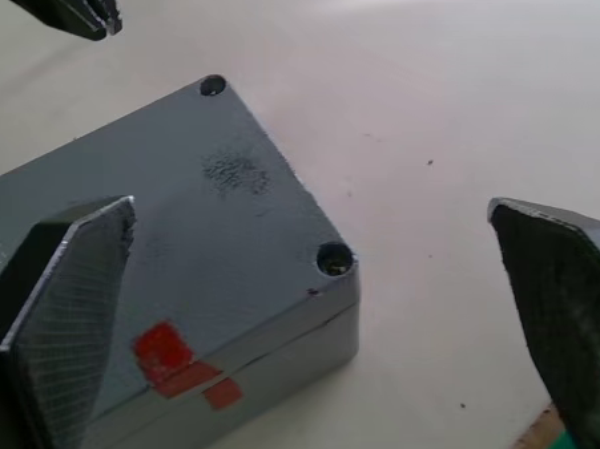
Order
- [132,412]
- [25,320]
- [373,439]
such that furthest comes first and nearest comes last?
[373,439]
[132,412]
[25,320]

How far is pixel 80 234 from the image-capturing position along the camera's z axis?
7.8 centimetres

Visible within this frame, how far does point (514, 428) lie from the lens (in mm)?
136

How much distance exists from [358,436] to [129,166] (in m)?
0.092

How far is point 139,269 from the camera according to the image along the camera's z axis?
0.363 ft

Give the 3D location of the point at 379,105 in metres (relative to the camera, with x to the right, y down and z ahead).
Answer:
(0.031, -0.046, 0.200)

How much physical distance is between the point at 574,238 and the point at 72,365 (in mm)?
73

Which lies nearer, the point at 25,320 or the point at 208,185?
the point at 25,320

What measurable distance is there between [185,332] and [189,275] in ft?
0.039

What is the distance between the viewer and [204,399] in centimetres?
11.8

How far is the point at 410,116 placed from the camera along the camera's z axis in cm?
19.5

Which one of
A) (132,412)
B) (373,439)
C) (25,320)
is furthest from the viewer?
(373,439)

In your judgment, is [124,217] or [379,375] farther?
[379,375]

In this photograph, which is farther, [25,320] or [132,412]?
[132,412]

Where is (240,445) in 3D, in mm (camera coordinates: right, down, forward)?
(-16, 60, 144)

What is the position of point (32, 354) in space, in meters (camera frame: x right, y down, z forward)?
(-0.032, 0.016, 0.062)

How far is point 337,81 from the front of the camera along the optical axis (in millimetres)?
210

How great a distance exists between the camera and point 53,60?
242 mm

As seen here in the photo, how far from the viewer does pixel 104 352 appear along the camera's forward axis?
0.097 meters

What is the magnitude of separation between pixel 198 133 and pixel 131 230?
32mm

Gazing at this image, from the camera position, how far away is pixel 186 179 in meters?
0.122

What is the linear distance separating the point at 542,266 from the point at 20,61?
0.254 m

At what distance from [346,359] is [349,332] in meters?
0.017
